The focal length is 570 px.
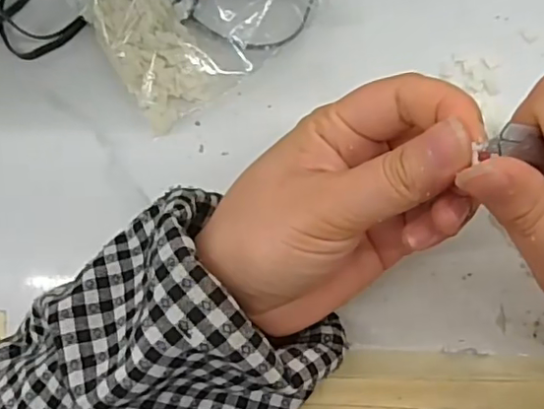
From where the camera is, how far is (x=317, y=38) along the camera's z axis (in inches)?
11.28

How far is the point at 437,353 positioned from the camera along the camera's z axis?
10.21 inches

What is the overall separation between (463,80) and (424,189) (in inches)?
4.54

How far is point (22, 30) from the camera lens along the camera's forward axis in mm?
313

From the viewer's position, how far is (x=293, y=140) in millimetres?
215

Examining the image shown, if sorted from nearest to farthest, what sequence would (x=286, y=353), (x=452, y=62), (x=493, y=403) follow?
(x=286, y=353), (x=493, y=403), (x=452, y=62)

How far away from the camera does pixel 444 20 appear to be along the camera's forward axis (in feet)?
0.91

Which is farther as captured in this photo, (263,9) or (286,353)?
(263,9)

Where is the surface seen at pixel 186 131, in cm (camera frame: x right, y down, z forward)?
(-4.1, -3.5, 29.4)

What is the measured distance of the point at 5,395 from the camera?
238 mm

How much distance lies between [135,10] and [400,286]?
0.611ft

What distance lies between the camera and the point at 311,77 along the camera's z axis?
0.29 metres

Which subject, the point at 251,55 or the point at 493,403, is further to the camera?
the point at 251,55

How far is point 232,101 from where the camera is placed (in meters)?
0.29

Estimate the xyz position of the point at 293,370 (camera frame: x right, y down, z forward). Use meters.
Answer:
(0.009, 0.062, 0.207)

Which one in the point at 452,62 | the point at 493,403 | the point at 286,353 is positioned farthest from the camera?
the point at 452,62

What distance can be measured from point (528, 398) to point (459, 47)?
0.553 feet

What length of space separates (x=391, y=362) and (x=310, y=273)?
0.09 meters

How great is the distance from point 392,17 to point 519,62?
0.07 m

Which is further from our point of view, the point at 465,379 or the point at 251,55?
the point at 251,55

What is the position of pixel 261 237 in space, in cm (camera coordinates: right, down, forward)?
(-0.3, 1.2, 19.5)

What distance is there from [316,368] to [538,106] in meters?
0.12

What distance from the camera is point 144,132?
0.972ft
